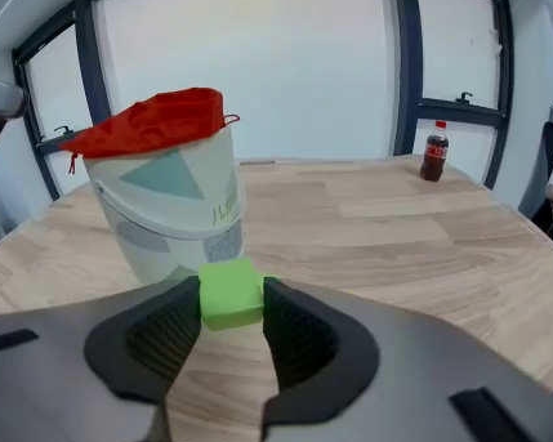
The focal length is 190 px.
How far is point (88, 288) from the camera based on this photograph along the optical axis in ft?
0.70

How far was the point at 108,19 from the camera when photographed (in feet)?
1.48

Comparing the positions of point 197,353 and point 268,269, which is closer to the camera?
point 197,353

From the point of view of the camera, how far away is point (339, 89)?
0.81 m

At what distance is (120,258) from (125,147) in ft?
0.84

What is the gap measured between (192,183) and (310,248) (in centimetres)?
21.6

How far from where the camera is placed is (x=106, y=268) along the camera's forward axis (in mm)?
249

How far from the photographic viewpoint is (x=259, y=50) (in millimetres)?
684

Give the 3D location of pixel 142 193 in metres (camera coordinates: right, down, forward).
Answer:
(-0.110, -0.019, 0.136)

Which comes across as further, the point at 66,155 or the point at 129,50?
the point at 66,155

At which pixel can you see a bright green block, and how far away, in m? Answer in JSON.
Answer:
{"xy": [230, 293], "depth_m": 0.110}

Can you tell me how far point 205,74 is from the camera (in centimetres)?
72.7

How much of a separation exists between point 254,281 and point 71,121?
1637mm

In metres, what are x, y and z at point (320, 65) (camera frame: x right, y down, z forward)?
(0.239, -0.700, 0.736)

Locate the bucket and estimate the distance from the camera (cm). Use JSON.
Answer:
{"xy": [168, 200], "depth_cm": 15.0}

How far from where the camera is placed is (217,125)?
0.514ft

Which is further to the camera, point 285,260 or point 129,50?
point 129,50

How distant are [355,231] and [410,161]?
0.48 meters

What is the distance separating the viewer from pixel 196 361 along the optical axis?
0.571 feet
